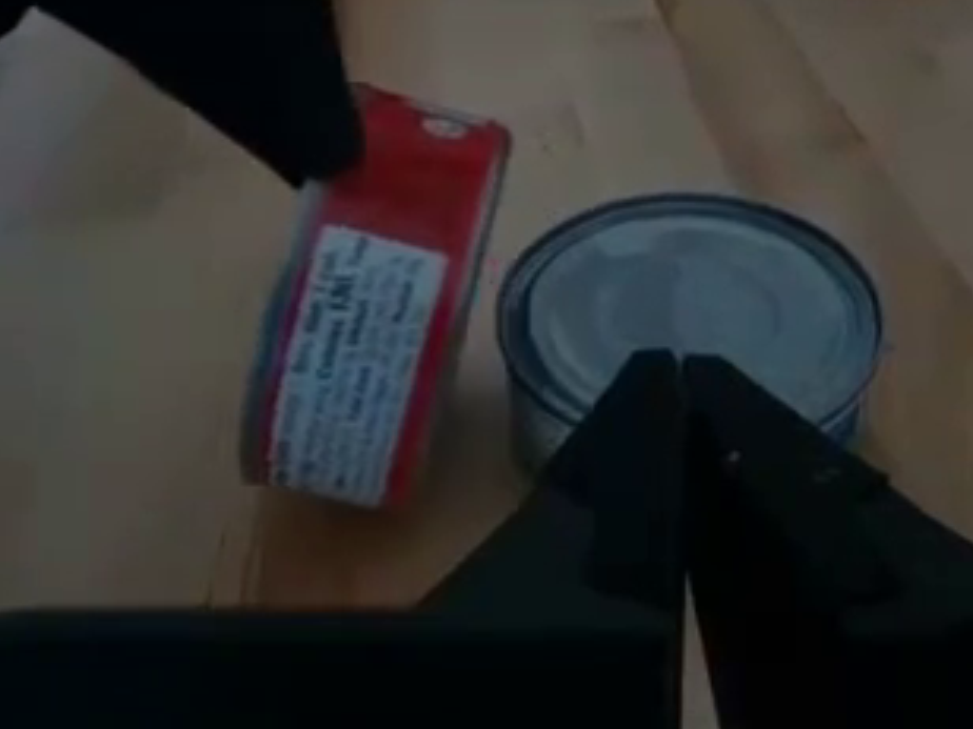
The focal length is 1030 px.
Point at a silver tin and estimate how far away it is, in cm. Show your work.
Position in the image: (696, 272)
Endpoints: (500, 340), (881, 309)
Size in the image = √((881 − 500)² + (340 − 309)²) = 382 px
Physical size ≈ 8.5 cm
Distance = focal length × physical size ÷ size in the image = 1030 × 8.5 ÷ 382 = 22.9 cm
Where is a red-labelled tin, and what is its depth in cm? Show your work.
Position in the image: (364, 320)
Endpoints: (323, 492), (420, 107)
Size in the image = √((420 − 323)² + (492 − 107)²) = 397 px
Physical size ≈ 7.7 cm
Distance = focal length × physical size ÷ size in the image = 1030 × 7.7 ÷ 397 = 20.0 cm
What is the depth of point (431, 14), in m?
0.44
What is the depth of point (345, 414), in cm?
19.0
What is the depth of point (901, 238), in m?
0.30
